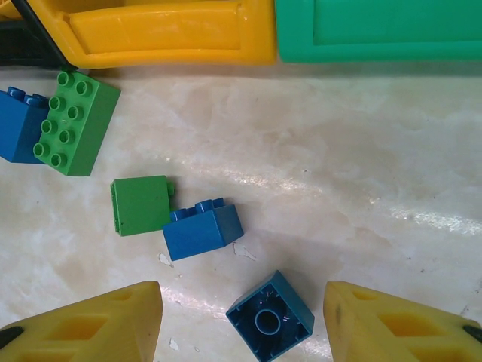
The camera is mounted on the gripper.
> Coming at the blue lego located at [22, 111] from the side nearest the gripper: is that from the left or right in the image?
Right.
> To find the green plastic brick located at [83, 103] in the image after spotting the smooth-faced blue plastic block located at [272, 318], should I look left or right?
Left.
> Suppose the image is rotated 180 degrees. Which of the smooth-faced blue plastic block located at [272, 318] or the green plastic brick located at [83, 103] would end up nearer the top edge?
The smooth-faced blue plastic block.
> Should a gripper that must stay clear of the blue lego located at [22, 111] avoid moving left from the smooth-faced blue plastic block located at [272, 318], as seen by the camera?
Yes.
